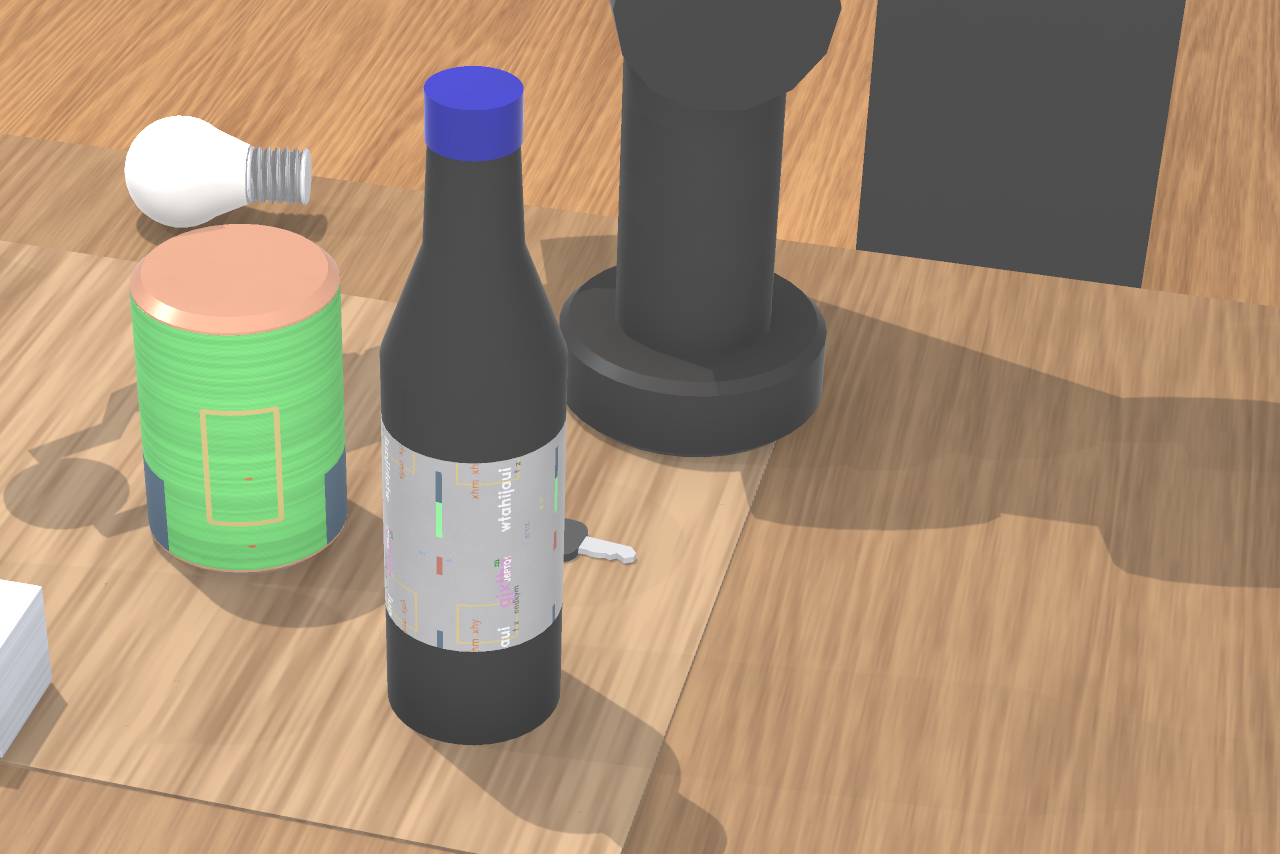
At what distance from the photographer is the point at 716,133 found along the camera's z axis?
3.311 feet

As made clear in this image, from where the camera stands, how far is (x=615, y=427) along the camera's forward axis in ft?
3.492

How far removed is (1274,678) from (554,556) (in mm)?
267

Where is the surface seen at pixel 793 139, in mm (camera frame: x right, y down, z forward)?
(170, -318, 2999)

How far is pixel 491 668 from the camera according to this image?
2.947ft

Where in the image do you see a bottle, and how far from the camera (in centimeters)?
[473,438], 84.7 centimeters

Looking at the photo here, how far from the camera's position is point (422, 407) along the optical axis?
84.5cm

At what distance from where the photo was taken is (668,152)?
3.335 feet

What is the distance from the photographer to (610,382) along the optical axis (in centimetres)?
105.5

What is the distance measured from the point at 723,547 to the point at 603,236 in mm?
243

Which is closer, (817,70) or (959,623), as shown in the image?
(959,623)

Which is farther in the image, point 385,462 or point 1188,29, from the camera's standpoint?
point 1188,29

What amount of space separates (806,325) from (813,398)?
0.029 meters

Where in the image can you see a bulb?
(208, 172)

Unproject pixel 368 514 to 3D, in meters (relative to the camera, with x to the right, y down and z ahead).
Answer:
(-0.103, 0.033, 1.026)

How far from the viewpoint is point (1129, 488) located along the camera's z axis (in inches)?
41.74

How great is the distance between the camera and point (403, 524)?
0.876 metres

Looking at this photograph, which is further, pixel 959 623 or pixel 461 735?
pixel 959 623

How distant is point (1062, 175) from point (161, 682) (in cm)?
141.4
